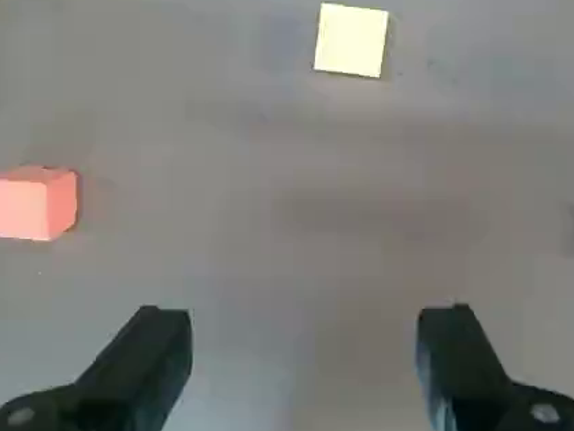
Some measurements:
What's the actual width across the bright yellow matte cube?
(A) 13.0 cm (B) 6.0 cm

B

How far away from the viewer does the bright yellow matte cube sit?
(A) 73.1 cm (B) 48.6 cm (C) 110.1 cm

B

